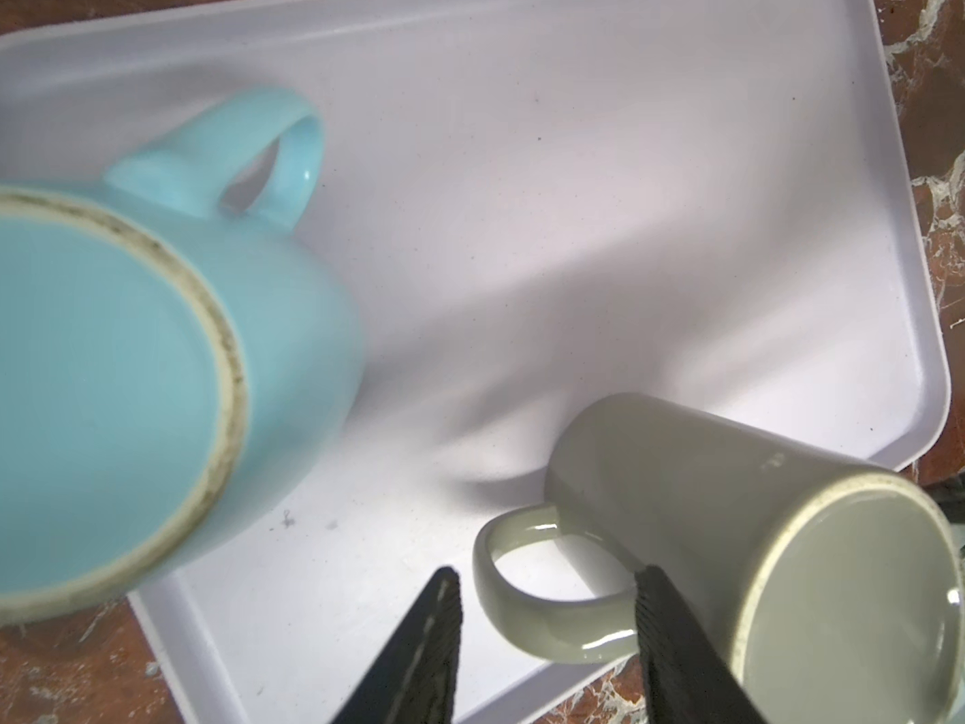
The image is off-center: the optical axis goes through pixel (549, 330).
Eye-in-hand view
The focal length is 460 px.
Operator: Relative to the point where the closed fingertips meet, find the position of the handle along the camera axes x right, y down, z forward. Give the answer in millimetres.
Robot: (-3, 18, 26)
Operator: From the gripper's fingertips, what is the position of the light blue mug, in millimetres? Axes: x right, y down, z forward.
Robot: (-68, -44, -28)
